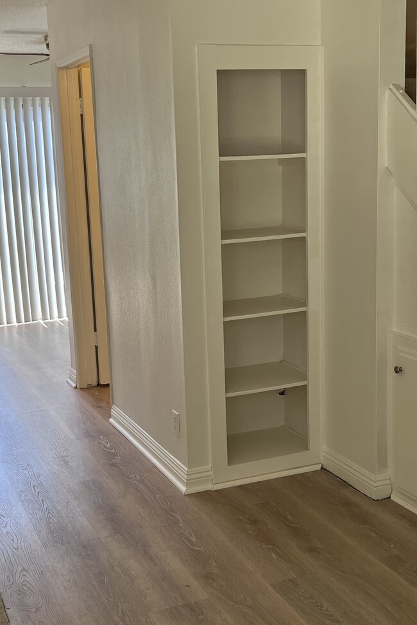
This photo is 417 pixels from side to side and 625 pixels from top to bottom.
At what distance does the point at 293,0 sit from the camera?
3199 mm

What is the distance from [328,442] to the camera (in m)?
3.52

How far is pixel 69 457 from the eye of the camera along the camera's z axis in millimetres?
3838

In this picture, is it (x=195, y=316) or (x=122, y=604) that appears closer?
(x=122, y=604)

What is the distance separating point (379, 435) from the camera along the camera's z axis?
10.3 ft

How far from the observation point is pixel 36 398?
4906 millimetres

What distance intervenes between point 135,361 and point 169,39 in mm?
1731

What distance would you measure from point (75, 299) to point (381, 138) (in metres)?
2.69

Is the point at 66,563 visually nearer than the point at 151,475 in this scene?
Yes

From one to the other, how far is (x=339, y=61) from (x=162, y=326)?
1.47 meters

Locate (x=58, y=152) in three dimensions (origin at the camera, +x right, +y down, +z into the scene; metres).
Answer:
(-1.02, -1.09, 4.87)

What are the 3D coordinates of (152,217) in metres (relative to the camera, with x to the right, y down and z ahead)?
(-0.28, -0.47, 3.49)

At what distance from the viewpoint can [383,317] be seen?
3.09 metres

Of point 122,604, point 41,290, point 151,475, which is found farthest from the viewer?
point 41,290

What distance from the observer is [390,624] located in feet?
7.53

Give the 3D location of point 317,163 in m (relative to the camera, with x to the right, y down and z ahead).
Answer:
(0.51, -0.70, 3.33)

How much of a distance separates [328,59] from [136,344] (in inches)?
69.4

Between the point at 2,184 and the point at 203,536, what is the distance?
211 inches

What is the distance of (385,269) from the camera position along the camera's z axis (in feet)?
10.0

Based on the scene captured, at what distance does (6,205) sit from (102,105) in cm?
370

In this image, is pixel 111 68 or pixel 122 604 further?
pixel 111 68

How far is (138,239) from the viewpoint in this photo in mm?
3723

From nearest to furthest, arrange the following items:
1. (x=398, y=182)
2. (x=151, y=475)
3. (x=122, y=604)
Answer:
(x=122, y=604)
(x=398, y=182)
(x=151, y=475)
